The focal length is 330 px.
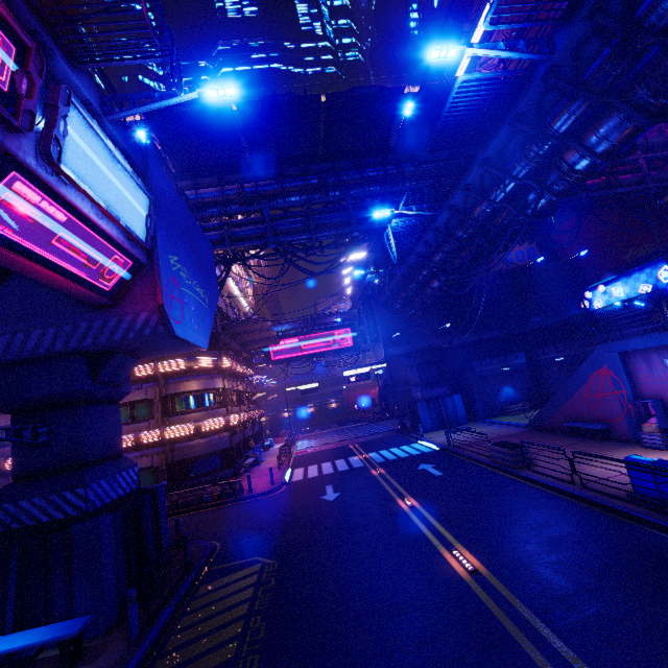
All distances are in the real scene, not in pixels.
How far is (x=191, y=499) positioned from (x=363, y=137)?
23614 millimetres

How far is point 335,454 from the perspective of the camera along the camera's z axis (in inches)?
1120

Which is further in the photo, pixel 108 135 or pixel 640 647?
pixel 108 135

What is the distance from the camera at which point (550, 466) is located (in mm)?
14391

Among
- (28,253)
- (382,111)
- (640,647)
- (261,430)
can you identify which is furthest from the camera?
(261,430)

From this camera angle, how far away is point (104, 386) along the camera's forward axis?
1109 cm

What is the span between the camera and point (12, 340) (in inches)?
370

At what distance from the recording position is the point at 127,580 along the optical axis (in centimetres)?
975

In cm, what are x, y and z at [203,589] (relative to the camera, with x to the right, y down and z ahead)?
(-393, 766, 1003)

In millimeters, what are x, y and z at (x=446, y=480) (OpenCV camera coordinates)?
(5302, 6929, 15781)

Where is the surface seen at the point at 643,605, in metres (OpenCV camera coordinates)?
(5.78, 5.08, 6.23)

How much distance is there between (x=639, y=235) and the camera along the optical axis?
87.6 ft

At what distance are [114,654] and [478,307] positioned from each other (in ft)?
107

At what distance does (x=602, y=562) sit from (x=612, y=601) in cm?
147

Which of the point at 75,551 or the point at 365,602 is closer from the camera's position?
the point at 365,602

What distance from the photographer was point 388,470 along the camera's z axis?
64.9 ft

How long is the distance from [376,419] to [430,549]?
4203cm

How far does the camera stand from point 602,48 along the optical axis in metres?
8.79

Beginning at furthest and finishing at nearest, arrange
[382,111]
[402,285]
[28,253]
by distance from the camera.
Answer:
[402,285] → [382,111] → [28,253]

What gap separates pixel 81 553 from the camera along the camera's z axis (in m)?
8.59

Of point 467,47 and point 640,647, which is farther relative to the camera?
point 467,47

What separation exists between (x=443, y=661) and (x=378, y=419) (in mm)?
45047

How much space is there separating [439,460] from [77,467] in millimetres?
17289
